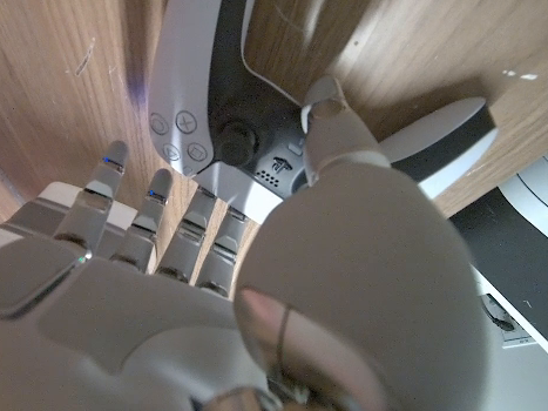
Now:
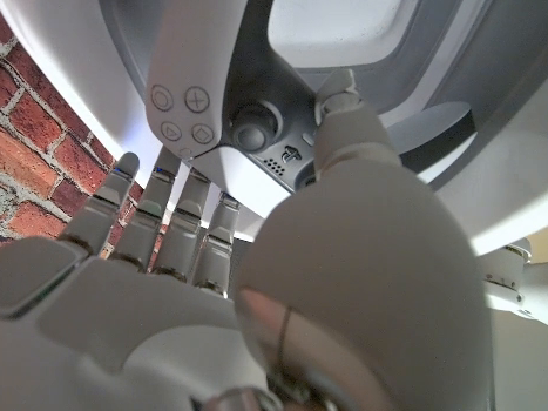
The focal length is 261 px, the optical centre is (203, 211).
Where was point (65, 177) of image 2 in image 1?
out of view
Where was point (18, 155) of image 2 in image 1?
out of view
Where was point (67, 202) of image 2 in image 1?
out of view
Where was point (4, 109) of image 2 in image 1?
out of view
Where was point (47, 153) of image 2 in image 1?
out of view
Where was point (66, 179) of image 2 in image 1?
out of view
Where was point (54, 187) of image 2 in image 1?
out of view
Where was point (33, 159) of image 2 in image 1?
out of view
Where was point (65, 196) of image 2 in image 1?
out of view
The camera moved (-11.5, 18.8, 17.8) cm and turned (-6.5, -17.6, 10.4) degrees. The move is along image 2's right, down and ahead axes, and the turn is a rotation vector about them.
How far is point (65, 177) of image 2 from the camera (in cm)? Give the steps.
Same point in image 1: out of view, so can't triangulate
Depth ≈ 53.0 cm
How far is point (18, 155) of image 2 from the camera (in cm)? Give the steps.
Same point in image 1: out of view, so can't triangulate
Depth ≈ 43.9 cm
